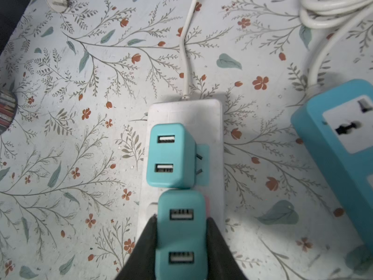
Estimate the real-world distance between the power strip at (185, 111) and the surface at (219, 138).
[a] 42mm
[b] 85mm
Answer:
a
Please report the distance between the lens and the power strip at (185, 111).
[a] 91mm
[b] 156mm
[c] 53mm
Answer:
b
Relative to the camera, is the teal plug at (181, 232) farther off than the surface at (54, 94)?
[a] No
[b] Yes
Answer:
a
